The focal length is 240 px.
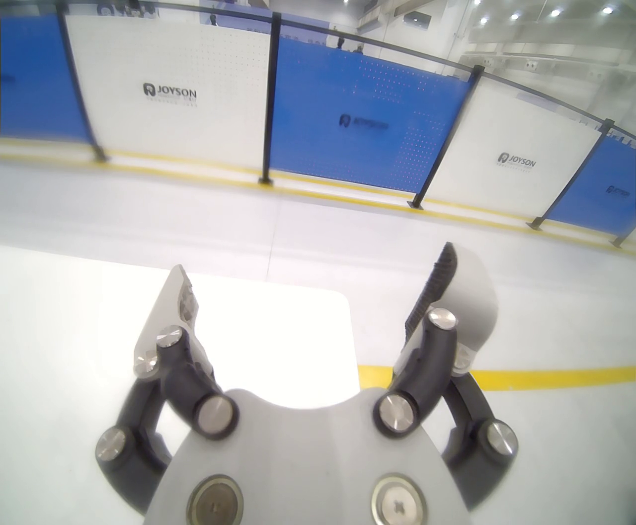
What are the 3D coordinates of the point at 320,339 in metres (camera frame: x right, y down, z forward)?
(0.008, 0.152, 0.407)

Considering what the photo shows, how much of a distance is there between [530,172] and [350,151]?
1.71m

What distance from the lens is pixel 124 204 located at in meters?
1.56

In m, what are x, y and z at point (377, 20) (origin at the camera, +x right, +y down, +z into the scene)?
(0.431, -1.602, 1.580)

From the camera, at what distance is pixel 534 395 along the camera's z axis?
1041 mm

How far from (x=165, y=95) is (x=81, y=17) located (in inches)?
26.96

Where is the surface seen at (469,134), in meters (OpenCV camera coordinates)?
(1.264, -0.951, 1.904)

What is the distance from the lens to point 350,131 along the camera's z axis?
188.4 centimetres

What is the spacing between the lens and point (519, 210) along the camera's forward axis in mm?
2378

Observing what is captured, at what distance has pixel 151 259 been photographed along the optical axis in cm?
127.2

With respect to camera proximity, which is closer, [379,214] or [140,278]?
[140,278]

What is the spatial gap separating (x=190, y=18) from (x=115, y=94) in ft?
2.63

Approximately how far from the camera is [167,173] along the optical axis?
6.188ft

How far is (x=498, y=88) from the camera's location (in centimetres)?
168.9

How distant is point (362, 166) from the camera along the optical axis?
2.06 metres

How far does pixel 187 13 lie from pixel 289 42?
26.07 inches

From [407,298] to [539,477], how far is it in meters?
0.90

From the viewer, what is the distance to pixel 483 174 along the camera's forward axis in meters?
2.13

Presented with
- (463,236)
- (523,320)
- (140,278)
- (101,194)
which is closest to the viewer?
(140,278)

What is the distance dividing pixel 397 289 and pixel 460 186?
4.769 feet

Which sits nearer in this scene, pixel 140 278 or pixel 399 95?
pixel 140 278

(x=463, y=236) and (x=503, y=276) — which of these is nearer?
(x=503, y=276)

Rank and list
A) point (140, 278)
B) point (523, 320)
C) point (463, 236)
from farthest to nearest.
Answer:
point (463, 236)
point (523, 320)
point (140, 278)
